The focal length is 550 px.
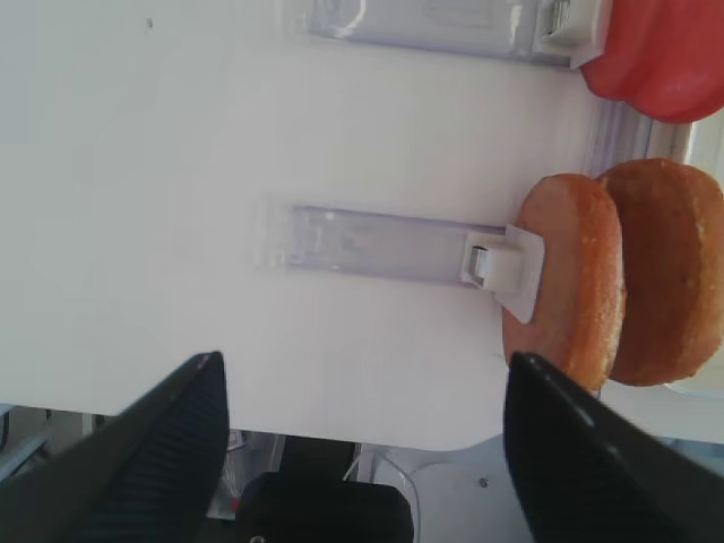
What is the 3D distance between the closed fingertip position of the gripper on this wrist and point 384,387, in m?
0.186

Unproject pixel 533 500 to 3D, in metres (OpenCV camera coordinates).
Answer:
(0.032, 0.048, 0.106)

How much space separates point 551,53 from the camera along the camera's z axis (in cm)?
27.2

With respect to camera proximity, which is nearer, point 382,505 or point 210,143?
point 210,143

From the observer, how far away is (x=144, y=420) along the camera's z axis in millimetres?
87

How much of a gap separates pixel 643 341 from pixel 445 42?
164mm

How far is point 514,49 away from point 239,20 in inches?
5.34

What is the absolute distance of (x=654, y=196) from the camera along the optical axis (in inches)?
8.58

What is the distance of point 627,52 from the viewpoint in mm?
223

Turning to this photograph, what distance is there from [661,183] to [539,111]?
0.082 m

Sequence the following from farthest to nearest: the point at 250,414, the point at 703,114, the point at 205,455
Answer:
the point at 250,414
the point at 703,114
the point at 205,455

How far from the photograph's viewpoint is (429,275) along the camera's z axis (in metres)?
0.291

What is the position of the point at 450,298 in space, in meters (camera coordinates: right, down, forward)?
(0.046, 0.027, 0.293)

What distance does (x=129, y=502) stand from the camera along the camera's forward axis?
0.249 ft

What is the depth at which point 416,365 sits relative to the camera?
29.9 centimetres

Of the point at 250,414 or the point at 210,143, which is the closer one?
the point at 210,143

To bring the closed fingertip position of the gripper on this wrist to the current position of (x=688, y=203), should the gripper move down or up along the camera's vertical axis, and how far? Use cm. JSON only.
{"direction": "up", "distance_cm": 4.4}

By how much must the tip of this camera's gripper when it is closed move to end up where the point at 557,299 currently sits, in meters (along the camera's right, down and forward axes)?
(0.072, -0.008, 0.090)

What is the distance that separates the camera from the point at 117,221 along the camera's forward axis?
11.27 inches

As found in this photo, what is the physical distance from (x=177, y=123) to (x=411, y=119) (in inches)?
4.62

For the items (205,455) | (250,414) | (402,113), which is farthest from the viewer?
(250,414)

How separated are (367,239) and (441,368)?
81 mm

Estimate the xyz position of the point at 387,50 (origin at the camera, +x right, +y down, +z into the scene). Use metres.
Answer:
(0.012, -0.097, 0.275)

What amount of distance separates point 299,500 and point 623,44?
0.891 ft

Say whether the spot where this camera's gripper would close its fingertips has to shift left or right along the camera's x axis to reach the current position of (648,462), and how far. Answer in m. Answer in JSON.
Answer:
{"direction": "right", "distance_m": 0.038}

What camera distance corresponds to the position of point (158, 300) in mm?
293

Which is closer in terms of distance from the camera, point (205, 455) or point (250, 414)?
point (205, 455)
